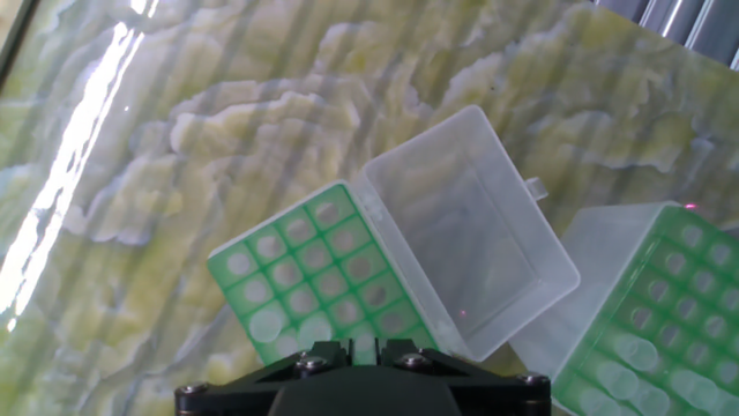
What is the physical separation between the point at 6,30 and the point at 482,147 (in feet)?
1.22

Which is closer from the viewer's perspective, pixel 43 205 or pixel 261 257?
pixel 261 257

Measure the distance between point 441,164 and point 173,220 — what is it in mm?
211

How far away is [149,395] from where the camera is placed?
405mm

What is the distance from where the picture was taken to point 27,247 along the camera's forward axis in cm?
40.6

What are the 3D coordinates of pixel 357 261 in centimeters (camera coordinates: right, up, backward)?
(-0.8, -3.1, -27.2)

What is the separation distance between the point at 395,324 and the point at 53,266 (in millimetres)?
291

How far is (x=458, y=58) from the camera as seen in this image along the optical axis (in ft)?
1.32

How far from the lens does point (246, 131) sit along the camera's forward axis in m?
0.40

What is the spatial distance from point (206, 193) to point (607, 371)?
0.30 metres

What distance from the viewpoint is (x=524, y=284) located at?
1.302ft

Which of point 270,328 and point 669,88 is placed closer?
point 270,328

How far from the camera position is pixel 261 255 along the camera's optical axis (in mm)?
272

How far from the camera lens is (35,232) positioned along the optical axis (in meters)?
0.41

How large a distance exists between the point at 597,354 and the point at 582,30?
0.822ft

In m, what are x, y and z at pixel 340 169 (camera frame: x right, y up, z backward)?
(-0.025, 0.026, -0.403)

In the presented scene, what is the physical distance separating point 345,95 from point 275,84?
0.180 ft

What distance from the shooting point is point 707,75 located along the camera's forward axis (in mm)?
401

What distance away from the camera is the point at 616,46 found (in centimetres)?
40.1

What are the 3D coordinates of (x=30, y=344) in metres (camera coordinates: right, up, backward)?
(-0.266, -0.110, -0.406)

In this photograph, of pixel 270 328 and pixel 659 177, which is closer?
pixel 270 328
